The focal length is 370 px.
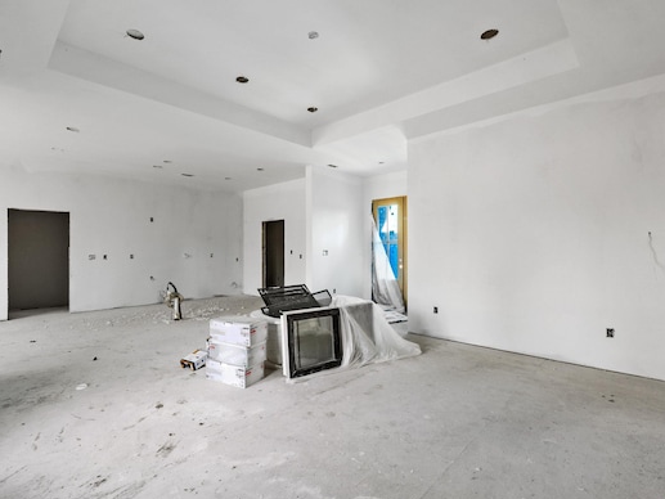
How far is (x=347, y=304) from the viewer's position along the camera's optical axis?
3959mm

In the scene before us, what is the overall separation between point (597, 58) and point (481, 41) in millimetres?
937

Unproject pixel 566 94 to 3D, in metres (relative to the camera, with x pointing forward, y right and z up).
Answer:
(3.96, 2.38, 1.59)

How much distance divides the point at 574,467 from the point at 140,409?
280 cm

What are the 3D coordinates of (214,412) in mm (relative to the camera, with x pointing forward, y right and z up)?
(2612, -869, -1190)

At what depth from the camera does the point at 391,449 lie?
7.22 feet

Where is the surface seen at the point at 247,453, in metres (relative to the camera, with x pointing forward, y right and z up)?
(2.10, -0.50, -1.19)

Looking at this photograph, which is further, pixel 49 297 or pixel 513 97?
pixel 49 297

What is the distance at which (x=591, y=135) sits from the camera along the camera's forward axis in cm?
394

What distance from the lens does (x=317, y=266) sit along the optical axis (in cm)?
673

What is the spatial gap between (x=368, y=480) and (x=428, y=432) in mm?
688

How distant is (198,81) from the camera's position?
399cm

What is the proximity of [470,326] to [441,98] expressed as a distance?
2.76 meters

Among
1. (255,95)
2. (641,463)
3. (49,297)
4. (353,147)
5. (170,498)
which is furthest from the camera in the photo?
(49,297)

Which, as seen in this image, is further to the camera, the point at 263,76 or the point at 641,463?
the point at 263,76

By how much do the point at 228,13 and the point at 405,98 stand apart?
2408mm

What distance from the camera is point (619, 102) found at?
380cm

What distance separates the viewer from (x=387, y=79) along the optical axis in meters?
4.12

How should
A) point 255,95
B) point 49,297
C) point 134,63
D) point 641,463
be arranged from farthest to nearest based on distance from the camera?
point 49,297 → point 255,95 → point 134,63 → point 641,463

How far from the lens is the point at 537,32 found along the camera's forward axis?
131 inches

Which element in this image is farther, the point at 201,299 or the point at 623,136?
the point at 201,299

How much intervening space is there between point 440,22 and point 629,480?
335cm

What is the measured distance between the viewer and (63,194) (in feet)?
21.8
